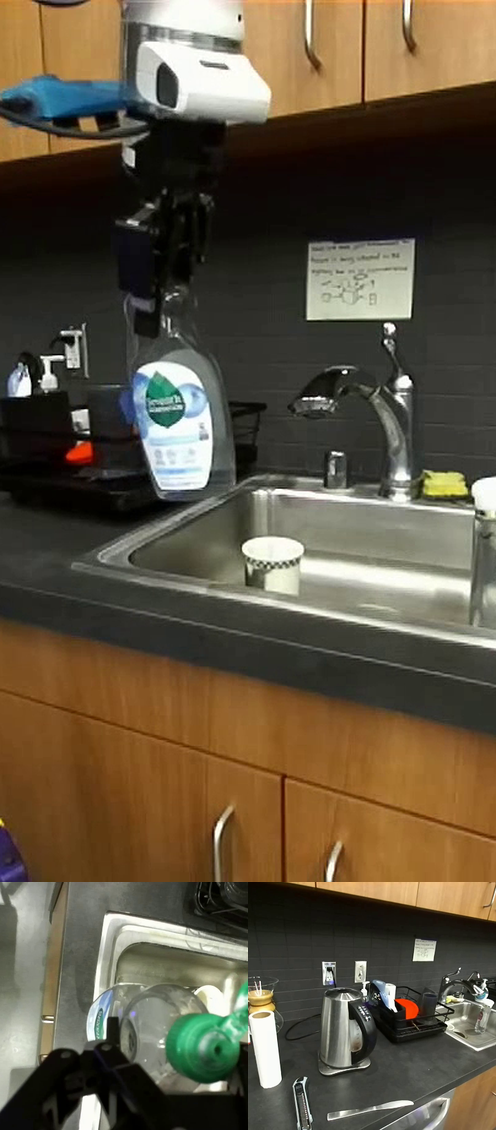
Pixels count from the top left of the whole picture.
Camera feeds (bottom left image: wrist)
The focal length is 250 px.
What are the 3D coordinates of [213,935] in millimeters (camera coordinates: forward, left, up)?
(478, -167, 132)

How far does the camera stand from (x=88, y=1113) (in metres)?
0.422

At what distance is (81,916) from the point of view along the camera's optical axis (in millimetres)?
405

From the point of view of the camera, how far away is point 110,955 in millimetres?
418

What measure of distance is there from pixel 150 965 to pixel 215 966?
0.147 metres

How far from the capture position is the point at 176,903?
0.462 metres

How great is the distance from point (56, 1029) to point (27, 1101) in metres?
0.325

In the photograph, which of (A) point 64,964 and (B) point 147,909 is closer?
(A) point 64,964

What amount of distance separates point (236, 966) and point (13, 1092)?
1168 millimetres

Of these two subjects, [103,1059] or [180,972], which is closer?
[103,1059]

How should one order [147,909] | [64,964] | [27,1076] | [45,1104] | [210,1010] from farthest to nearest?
[27,1076], [210,1010], [147,909], [64,964], [45,1104]

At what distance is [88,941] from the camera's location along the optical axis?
41.1 centimetres

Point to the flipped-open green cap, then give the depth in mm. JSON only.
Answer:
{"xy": [203, 1049], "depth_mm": 104}

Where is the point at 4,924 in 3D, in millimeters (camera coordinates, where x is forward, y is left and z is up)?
(1170, 562, 384)

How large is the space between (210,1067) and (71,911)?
0.361 meters

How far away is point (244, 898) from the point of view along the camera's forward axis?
0.427m

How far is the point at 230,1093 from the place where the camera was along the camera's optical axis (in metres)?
0.098

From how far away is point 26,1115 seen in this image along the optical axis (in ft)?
0.261
